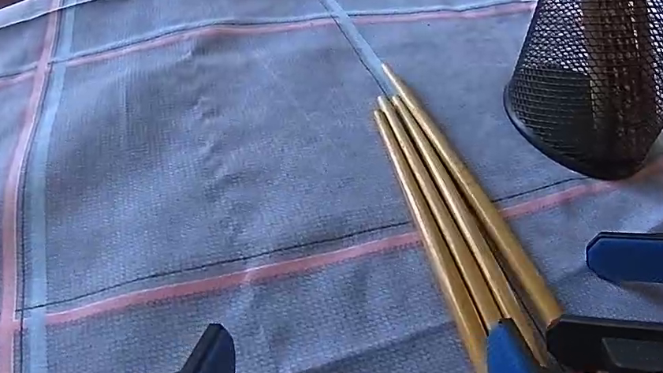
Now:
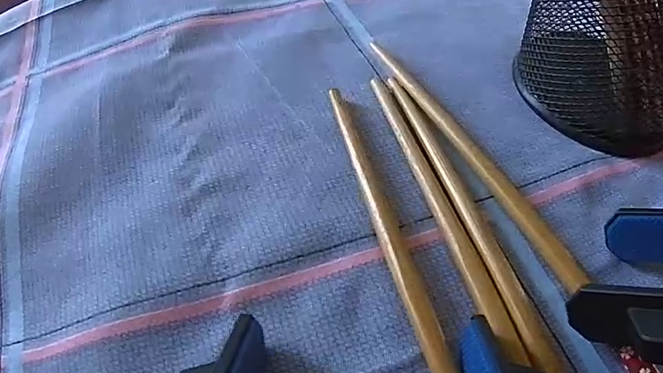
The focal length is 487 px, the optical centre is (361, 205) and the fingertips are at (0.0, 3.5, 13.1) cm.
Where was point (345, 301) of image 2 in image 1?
[354, 283]
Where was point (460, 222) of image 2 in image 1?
[454, 225]
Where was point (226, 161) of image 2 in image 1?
[247, 156]
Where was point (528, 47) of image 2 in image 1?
[519, 77]
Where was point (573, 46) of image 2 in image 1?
[560, 78]
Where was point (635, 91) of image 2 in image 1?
[612, 120]
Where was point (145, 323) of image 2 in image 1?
[171, 293]
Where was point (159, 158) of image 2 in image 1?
[184, 149]
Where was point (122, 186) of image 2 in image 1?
[148, 171]
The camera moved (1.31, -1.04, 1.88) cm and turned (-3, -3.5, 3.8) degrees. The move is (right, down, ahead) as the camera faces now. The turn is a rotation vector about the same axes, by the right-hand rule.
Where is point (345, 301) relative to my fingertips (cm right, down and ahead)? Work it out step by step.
Same point in image 1: (354, 283)
Lens distortion: small
Without the rotation = (354, 283) rotated by (3, 3.5, -3.8) degrees = (388, 256)
Disparity in y = 256 − 301 = -45 px
Pixels from centre = 256 − 205 = 51 px
Depth = (focal length × move down − pixels from centre × move ahead) ÷ disparity = (487 × (-1.04) − 51 × 1.88) ÷ (-45) = (-506.48 − 95.88) ÷ (-45) = -602.36 ÷ (-45) = 13.4 cm
Right of the camera = (x − centre x) × depth ÷ focal length = (345 − 361) × 13.4 ÷ 487 = -0.4 cm
Down from the camera = (y − centre y) × depth ÷ focal length = (301 − 205) × 13.4 ÷ 487 = 2.6 cm
Offset = (right, down, depth) − fingertips = (-0.4, 2.6, 13.4) − (0.0, 3.5, 13.1) = (-0.4, -0.9, 0.3) cm
Between the fingers? maybe
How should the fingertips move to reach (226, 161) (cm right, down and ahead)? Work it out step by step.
Same point in image 1: (247, 156)
Lens distortion: small
Without the rotation = (247, 156) rotated by (3, 3.5, -3.8) degrees = (274, 138)
Disparity in x = 274 − 226 = 48 px
Pixels from centre = 274 − 361 = -87 px
Depth = (focal length × move right − pixels from centre × move ahead) ÷ disparity = (487 × 1.31 − (-87) × 1.88) ÷ 48 = (637.97 − (-163.56)) ÷ 48 = 801.53 ÷ 48 = 16.7 cm
Right of the camera ≈ -4.8 cm
Down from the camera ≈ -1.6 cm
Offset = (right, down, depth) − fingertips = (-4.8, -1.6, 16.7) − (0.0, 3.5, 13.1) = (-4.8, -5.1, 3.6) cm
Between the fingers? no
